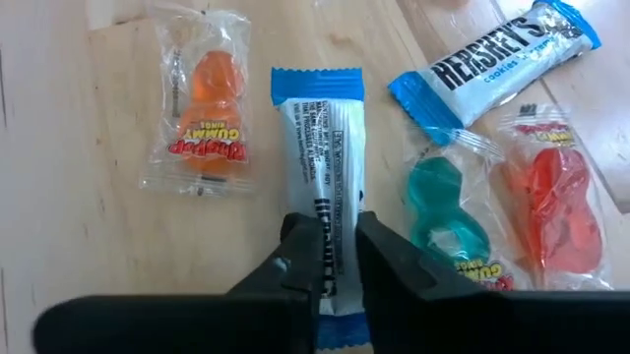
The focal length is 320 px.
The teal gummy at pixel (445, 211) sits 11.2 cm from the camera.
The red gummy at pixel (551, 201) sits 11.8 cm from the camera.
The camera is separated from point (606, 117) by 13.5 cm.
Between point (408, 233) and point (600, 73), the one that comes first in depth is point (408, 233).
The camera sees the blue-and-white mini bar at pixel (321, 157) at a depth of 10.1 cm.
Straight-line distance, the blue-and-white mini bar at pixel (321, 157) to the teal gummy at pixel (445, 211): 4.8 cm.
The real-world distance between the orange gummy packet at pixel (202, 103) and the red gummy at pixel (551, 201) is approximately 13.5 cm.
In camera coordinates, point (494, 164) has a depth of 12.2 cm.
